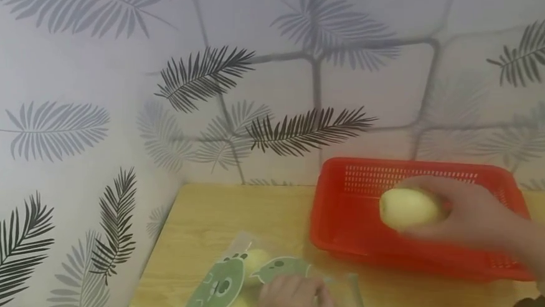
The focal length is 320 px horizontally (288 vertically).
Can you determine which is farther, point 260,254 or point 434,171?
point 434,171

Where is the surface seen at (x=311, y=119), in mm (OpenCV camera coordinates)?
(79, -77, 700)

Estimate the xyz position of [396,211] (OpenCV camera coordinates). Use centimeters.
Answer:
(17.1, 9.0, 47.6)

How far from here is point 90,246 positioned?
496 mm

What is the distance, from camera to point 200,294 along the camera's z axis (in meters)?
0.620

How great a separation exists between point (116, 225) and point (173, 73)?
358 millimetres

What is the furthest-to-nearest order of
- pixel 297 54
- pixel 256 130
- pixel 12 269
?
1. pixel 256 130
2. pixel 297 54
3. pixel 12 269

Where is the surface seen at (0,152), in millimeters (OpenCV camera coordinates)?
(-353, -3, 373)

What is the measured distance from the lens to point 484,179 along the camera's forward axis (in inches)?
27.58

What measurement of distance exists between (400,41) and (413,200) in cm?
28.8

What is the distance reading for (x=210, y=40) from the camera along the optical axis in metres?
0.588

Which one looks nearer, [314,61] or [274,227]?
[314,61]

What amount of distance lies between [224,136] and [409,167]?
0.412 metres

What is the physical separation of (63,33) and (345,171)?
24.78 inches

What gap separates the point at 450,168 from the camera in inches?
29.08

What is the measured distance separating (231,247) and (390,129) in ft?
1.459

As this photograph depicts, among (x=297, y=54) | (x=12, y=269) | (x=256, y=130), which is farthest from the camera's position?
(x=256, y=130)

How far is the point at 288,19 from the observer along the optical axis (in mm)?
551

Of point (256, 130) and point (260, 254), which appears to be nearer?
point (260, 254)

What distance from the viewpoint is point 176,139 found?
30.69 inches

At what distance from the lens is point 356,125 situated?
0.709 metres

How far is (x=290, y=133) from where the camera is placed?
2.411 ft

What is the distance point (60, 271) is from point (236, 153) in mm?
471
